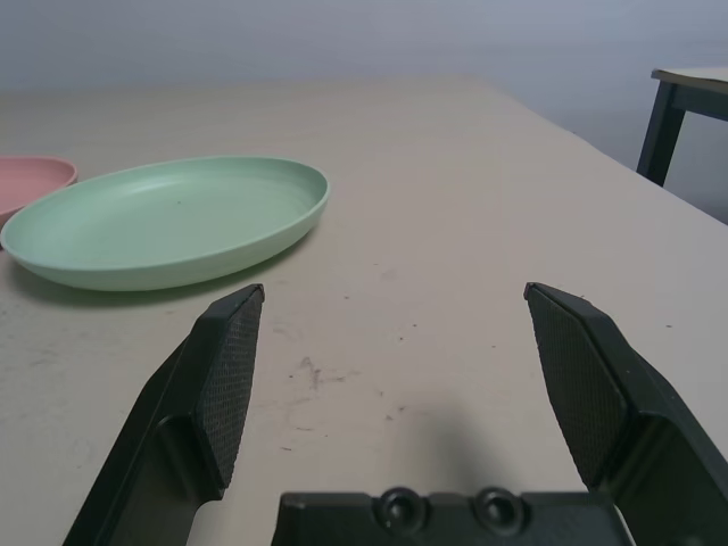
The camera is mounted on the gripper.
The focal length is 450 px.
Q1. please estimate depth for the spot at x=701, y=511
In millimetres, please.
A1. 68 millimetres

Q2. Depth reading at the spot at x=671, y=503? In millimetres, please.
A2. 74 millimetres

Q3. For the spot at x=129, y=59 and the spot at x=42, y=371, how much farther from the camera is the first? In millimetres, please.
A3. 659 millimetres

